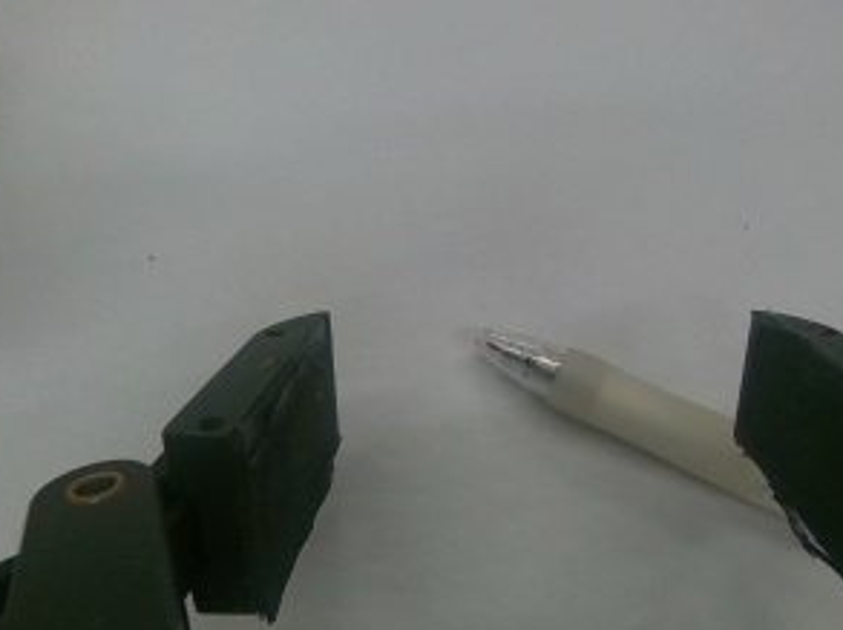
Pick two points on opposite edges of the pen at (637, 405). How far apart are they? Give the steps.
True span ≈ 1.1 cm
Opposite edges: (621, 438), (648, 384)
Span in the image = √((648 − 621)² + (438 − 384)²) = 60 px
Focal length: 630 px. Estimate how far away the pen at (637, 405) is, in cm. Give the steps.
Distance = focal length × true span / span in the image = 630 × 1.1 / 60 = 11.6 cm
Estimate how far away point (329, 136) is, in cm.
14.1
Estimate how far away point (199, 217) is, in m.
0.130
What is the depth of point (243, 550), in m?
0.064
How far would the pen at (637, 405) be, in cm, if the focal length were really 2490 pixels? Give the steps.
Distance = focal length × true span / span in the image = 2490 × 1.1 / 60 = 45.6 cm
